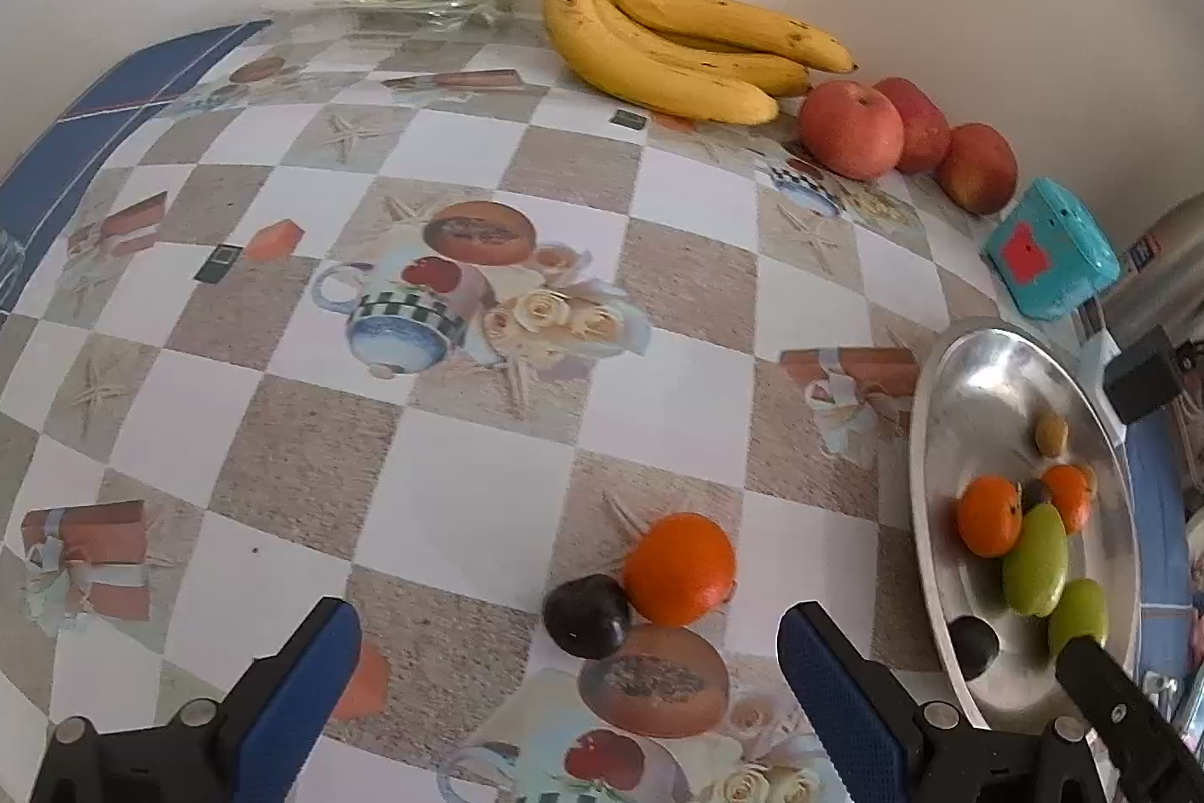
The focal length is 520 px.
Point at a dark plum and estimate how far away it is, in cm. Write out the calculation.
Pixel: (586, 616)
Edge pixels: (550, 637), (628, 598)
Size in the image = √((628 − 550)² + (637 − 598)²) = 87 px
Real size ≈ 2.7 cm
Distance from the camera = focal length × real size ÷ size in the image = 520 × 2.7 ÷ 87 = 16.1 cm
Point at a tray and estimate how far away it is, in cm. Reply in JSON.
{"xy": [974, 397], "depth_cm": 22.2}
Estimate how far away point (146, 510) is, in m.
0.164
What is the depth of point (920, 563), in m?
0.154
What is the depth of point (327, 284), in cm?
20.9
